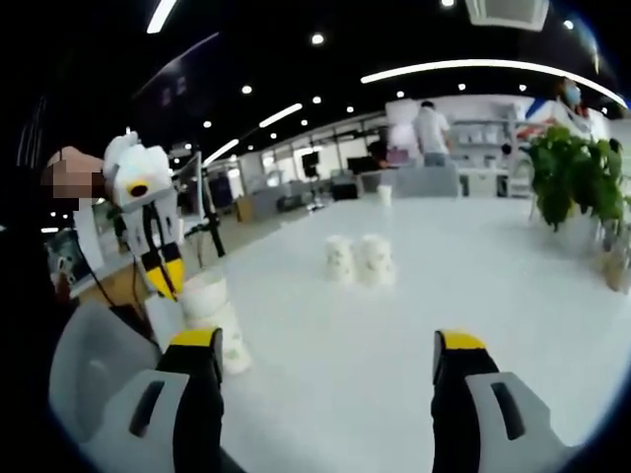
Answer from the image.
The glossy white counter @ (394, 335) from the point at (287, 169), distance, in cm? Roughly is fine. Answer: approx. 633 cm
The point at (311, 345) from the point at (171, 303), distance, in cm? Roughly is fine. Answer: approx. 42 cm
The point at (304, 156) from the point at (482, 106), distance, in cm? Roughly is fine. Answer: approx. 453 cm
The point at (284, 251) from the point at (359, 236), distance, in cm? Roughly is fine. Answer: approx. 23 cm
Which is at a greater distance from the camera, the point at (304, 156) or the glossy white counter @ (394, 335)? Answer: the point at (304, 156)
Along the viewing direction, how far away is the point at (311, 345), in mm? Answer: approx. 262 mm
